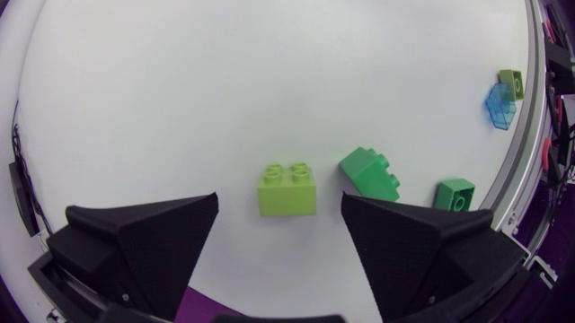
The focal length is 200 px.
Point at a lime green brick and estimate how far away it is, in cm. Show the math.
Location: (287, 187)
Edge pixels: (257, 189), (315, 189)
Size in pixels = 315 - 257 = 58 px
True size: about 3.0 cm
Depth = focal length * true size / size in pixels = 200 * 3.0 / 58 = 10.3 cm
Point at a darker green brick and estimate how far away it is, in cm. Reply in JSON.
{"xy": [370, 175], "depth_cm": 10.1}
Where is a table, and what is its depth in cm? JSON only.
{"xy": [180, 90], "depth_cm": 13.0}
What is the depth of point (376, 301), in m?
0.059
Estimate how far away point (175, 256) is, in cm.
6.1
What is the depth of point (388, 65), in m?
0.117
